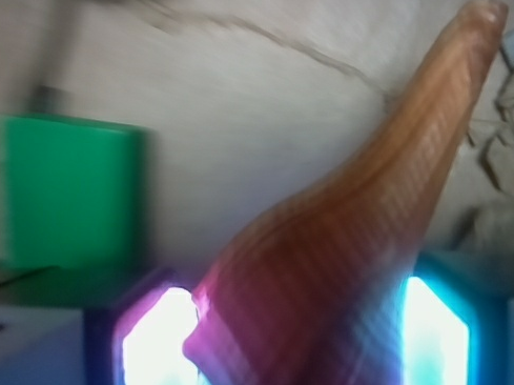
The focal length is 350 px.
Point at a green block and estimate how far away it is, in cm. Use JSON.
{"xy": [75, 173], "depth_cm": 7.4}
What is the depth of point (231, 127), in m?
0.082
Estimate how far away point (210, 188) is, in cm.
8.4
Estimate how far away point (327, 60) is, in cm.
7.8
